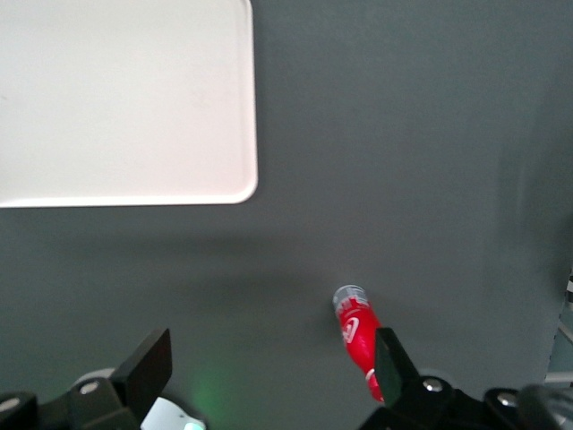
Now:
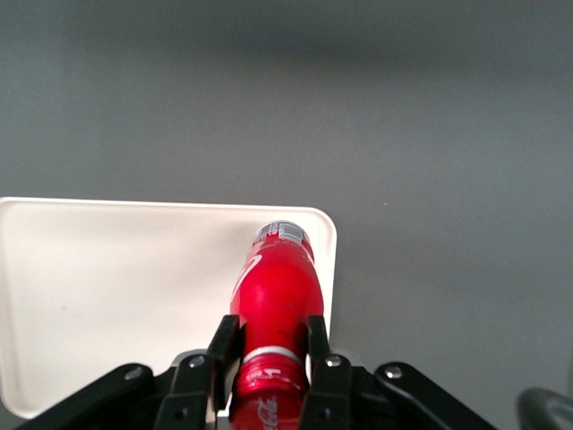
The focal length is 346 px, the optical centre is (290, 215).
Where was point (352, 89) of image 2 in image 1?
out of view
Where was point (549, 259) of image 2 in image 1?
[474, 36]
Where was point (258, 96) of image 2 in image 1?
out of view
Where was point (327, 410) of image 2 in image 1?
on the gripper
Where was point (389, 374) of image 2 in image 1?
on the gripper
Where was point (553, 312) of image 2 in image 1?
[482, 97]
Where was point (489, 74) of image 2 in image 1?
out of view
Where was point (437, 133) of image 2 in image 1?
out of view
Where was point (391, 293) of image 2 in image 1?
[313, 74]
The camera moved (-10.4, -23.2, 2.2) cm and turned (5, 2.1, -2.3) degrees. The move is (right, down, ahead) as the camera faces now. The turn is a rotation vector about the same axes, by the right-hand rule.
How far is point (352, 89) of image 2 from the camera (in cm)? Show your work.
In image 1: out of view, so can't triangulate
Depth by eye ≈ 37.0 cm
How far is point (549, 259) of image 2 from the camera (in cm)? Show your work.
In image 1: (474, 36)
Lens distortion: small
With the camera's turn undone = (474, 36) rotated by (-5, -2.1, 2.3) degrees = (457, 82)
Shift in y = 82 − 259 = -177 px
Pixels from centre = 82 − 215 = -133 px
Depth = (focal length × move down − pixels from centre × move ahead) ÷ shift = (346 × (-23.2) − (-133) × 2.2) ÷ (-177) = (-8027.2 − (-292.6)) ÷ (-177) = -7734.6 ÷ (-177) = 43.7 cm
